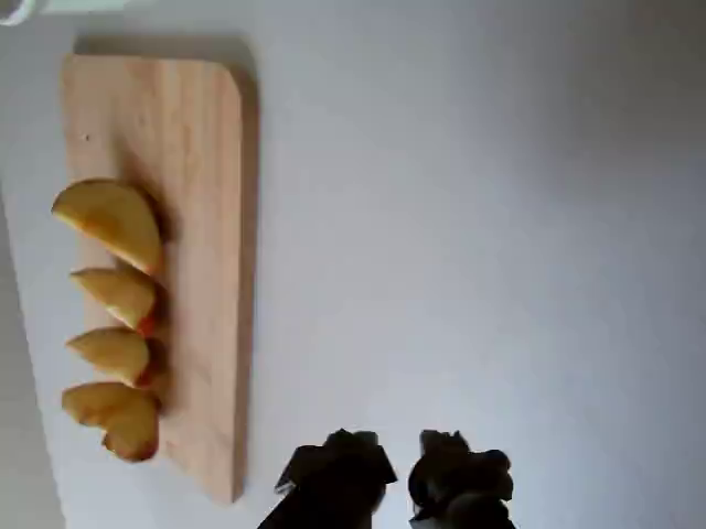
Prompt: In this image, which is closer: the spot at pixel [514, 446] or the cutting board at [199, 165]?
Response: the spot at pixel [514, 446]

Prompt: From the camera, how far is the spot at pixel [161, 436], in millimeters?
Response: 267 mm

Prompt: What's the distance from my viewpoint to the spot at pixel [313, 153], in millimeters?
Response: 145 mm

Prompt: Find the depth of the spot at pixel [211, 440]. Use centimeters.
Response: 23.2 cm

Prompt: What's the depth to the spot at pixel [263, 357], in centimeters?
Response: 19.5 cm

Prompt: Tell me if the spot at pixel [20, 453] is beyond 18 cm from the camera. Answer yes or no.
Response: yes

